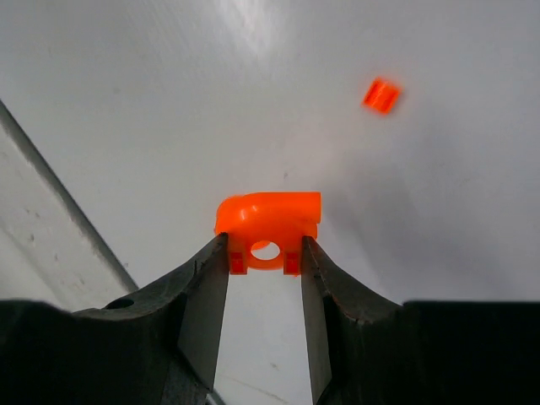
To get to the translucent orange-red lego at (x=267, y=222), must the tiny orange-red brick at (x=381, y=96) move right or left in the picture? Left
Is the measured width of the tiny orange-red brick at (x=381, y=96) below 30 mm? Yes
